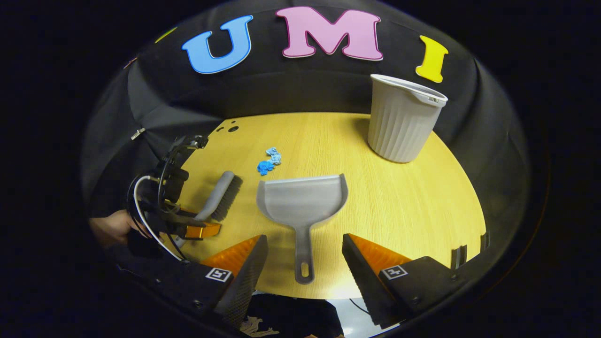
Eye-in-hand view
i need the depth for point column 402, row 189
32.2 centimeters
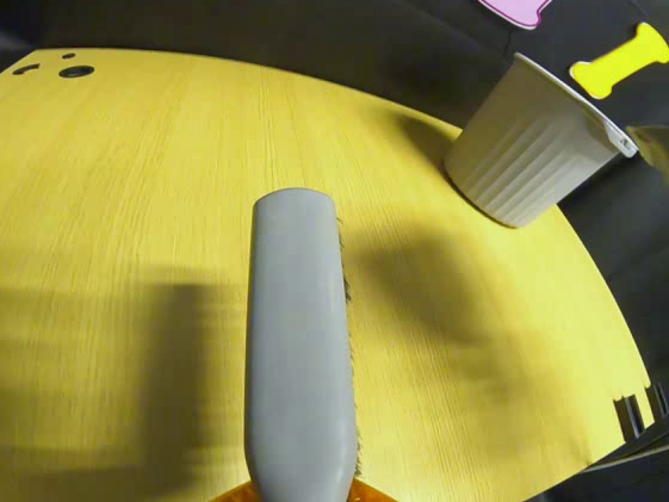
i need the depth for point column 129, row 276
23.4 centimeters
